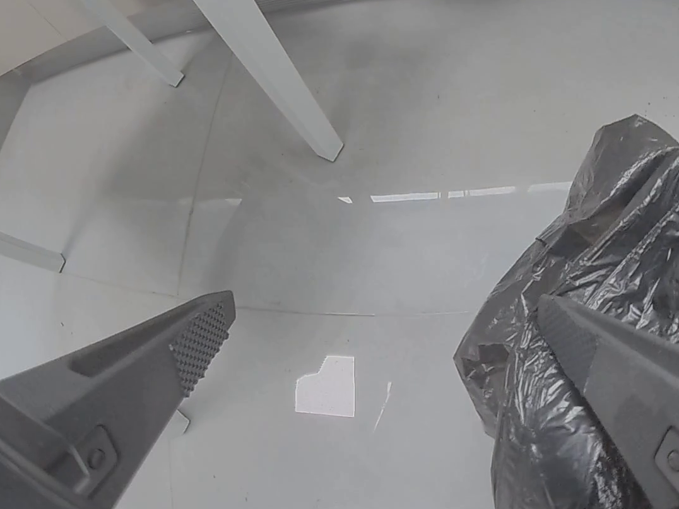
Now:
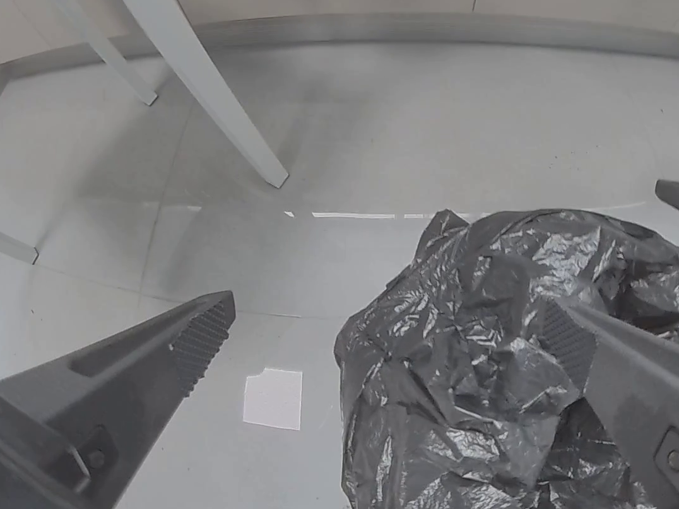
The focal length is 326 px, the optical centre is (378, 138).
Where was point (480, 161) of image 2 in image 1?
[568, 113]
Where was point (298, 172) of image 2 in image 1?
[354, 141]
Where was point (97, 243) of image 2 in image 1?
[126, 243]
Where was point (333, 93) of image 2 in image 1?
[385, 49]
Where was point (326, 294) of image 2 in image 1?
[403, 285]
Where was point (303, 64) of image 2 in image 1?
[346, 22]
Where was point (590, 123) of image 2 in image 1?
[676, 65]
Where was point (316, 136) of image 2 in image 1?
[371, 98]
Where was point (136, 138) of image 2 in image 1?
[164, 123]
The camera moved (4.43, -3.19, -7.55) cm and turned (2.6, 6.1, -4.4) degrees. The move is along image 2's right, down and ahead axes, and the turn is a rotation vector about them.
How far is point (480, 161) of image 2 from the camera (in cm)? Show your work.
Same point in image 1: (568, 113)
Lens distortion: too large to triangulate
Depth ≈ 46.3 cm
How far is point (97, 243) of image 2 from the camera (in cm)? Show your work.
Same point in image 1: (126, 243)
Lens distortion: too large to triangulate
Depth ≈ 40.8 cm
